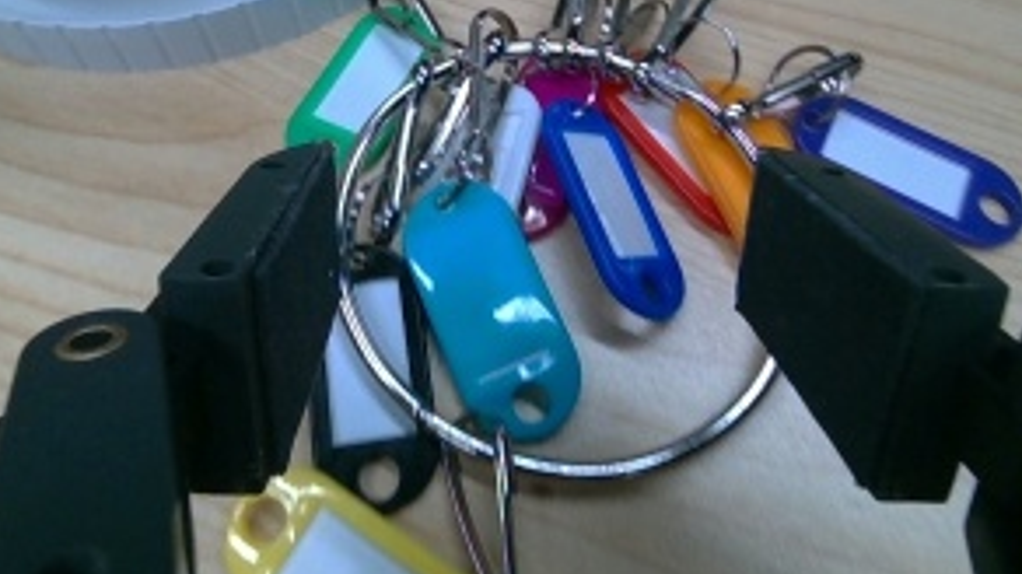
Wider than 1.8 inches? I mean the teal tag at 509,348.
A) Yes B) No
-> B
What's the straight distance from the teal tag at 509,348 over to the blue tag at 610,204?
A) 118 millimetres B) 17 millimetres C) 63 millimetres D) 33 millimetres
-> D
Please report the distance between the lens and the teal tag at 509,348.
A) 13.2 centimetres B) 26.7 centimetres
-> A
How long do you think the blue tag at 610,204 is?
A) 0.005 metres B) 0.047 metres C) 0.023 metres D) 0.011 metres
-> B
